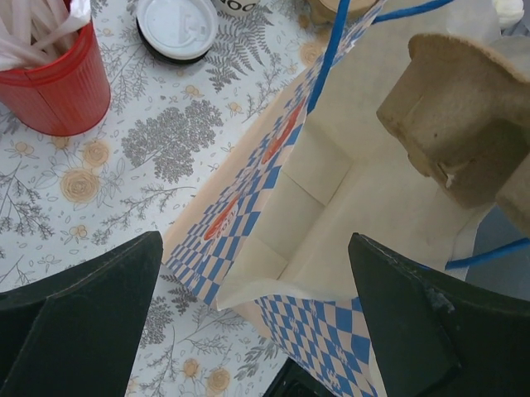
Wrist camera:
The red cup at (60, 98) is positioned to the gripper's left.
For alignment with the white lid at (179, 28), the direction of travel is left.
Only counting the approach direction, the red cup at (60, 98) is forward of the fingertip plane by 0.163 meters.
